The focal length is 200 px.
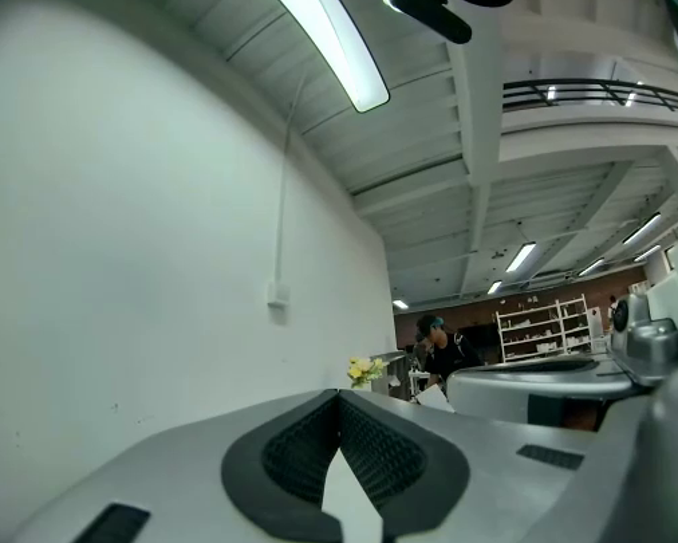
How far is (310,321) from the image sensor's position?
0.979 meters

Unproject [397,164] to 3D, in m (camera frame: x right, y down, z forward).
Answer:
(0.521, -0.976, 1.709)

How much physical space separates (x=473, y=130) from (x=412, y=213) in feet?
4.353

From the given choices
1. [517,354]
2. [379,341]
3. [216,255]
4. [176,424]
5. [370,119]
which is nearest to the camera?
[176,424]

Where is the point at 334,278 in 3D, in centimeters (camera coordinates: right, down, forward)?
(-3.1, 4.3, 131.5)

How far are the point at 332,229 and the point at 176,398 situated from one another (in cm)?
131.0

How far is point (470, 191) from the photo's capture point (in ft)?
6.563

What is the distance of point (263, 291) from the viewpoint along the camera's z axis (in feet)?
2.503

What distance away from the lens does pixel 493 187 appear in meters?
1.904

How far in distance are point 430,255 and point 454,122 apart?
2298 millimetres

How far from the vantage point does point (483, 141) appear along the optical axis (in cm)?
117.5

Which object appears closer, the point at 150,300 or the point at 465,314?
the point at 150,300

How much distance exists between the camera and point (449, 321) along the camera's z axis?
4691mm

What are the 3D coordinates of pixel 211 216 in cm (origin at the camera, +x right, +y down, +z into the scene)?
(-43.7, -19.7, 62.5)

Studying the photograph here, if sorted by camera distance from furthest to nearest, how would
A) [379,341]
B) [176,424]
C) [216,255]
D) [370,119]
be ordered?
[379,341], [370,119], [216,255], [176,424]

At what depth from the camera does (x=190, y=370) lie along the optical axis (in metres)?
0.442

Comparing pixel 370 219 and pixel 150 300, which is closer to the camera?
pixel 150 300

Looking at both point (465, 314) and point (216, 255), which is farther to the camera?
point (465, 314)

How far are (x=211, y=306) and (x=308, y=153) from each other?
132.1cm

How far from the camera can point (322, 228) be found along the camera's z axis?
1.321m

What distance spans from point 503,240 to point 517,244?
13.05 inches

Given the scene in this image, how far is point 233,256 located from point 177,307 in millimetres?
270

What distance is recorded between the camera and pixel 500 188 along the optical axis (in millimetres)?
1905
